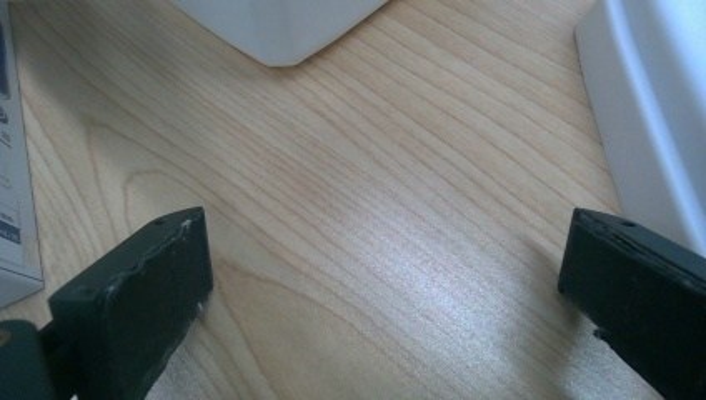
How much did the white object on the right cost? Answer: I can't tell its price from the photo.
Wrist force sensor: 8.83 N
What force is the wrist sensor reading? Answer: 8.83 N
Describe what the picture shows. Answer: Two dark gripper fingers are held open over a light wood-grain surface, with pale plastic-looking objects at the top and right and a grey printed item at the left.
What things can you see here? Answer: wood-grain surface, two dark gripper fingers, white objects, grey printed item
Depth-wise, which is further back, the spot at (347,299) or the spot at (368,32)? Answer: spot at (368,32)
